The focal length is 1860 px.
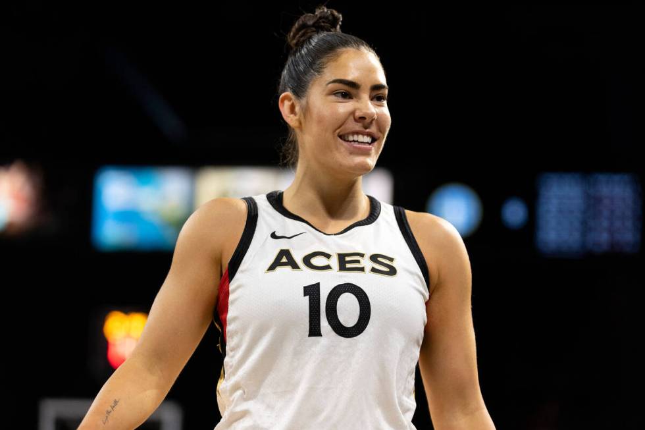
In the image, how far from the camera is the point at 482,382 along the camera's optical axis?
1873cm

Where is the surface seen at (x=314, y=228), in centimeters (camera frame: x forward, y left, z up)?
(446, 2, -3)

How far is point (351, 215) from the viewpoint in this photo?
180 inches

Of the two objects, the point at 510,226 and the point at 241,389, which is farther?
the point at 510,226

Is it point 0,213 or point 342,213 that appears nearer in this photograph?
point 342,213

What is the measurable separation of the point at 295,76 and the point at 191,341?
0.75m

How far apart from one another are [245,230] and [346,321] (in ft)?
1.33

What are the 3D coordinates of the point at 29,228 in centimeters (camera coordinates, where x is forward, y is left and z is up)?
(1687, 266, -13)

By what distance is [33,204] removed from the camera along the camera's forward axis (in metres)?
16.8

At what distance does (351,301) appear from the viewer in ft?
13.6

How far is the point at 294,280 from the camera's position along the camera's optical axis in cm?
416

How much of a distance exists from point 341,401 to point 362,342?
0.15m

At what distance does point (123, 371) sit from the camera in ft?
13.9

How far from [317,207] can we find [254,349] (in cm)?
55

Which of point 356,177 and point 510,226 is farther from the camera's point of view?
point 510,226

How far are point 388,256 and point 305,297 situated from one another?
32cm

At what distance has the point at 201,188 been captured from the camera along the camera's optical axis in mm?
16297

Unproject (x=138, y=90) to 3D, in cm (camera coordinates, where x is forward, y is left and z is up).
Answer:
(1816, 180, 122)

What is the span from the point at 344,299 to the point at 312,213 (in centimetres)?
44

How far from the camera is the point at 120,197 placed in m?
16.3

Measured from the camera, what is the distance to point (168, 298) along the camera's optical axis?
4312mm
